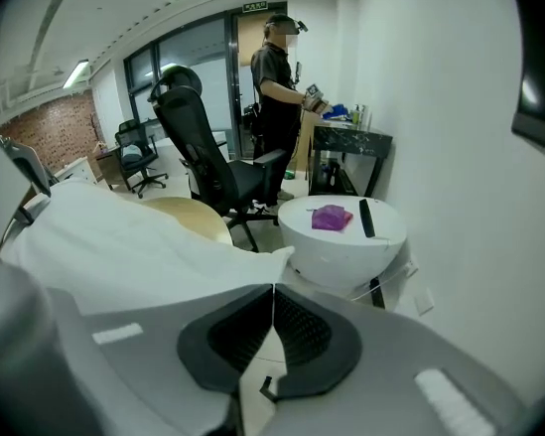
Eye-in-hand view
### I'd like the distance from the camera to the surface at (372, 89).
84.6 cm

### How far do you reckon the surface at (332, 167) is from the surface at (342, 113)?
44.5 cm

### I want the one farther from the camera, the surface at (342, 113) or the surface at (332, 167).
the surface at (332, 167)

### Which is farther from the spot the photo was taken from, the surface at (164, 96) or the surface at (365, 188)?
the surface at (365, 188)

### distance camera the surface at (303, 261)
81.4 cm

